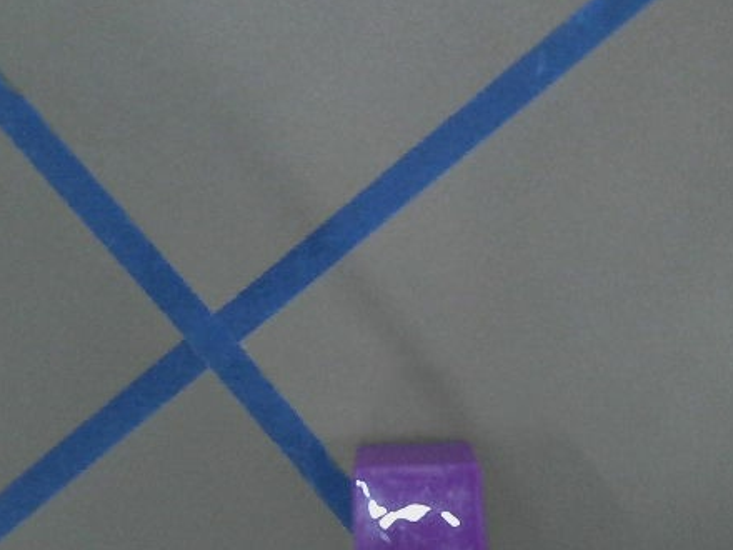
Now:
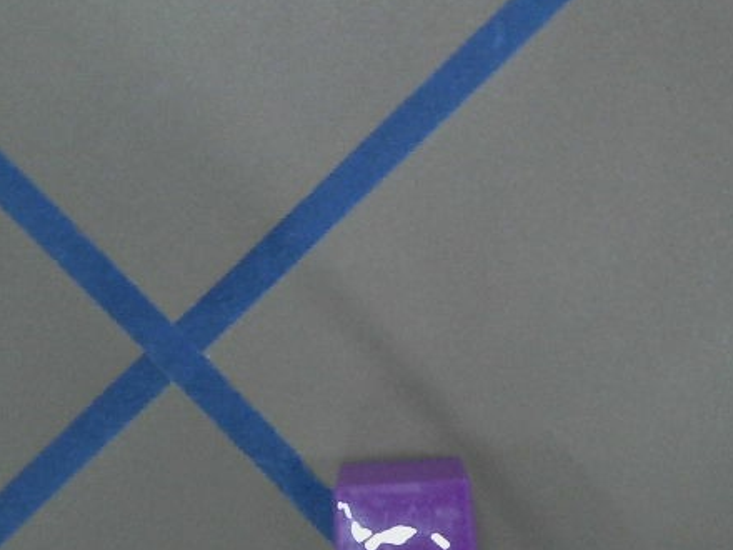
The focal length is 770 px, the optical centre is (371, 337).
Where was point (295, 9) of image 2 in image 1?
[350, 23]
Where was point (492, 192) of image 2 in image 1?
[523, 211]
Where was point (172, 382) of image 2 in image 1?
[209, 368]
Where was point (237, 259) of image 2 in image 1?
[278, 257]
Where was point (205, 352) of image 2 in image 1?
[242, 342]
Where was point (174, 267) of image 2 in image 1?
[217, 261]
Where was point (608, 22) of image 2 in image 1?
[646, 58]
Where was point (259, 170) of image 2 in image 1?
[304, 175]
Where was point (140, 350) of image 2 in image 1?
[180, 337]
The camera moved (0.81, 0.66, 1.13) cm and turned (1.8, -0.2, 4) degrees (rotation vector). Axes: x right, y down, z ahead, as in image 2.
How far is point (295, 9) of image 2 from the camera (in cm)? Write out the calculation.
Same point in image 1: (350, 23)
Lens distortion: small
Corrected for the turn = (350, 23) rotated by (-1.8, 0.2, -4) degrees = (332, 53)
Disparity in y = 53 - 9 = 44 px
Pixels from centre = 53 - 337 = -284 px
Depth = (focal length * move down - pixels from centre * move ahead) / disparity = (770 * 0.66 - (-284) * 1.13) / 44 = (508.2 - (-320.92)) / 44 = 829.12 / 44 = 18.8 cm
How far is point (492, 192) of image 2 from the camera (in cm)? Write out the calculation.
Same point in image 1: (523, 211)
Lens distortion: small
Corrected for the turn = (523, 211) rotated by (-1.8, 0.2, -4) degrees = (517, 225)
Disparity in y = 225 - 192 = 33 px
Pixels from centre = 225 - 337 = -112 px
Depth = (focal length * move down - pixels from centre * move ahead) / disparity = (770 * 0.66 - (-112) * 1.13) / 33 = (508.2 - (-126.56)) / 33 = 634.76 / 33 = 19.2 cm
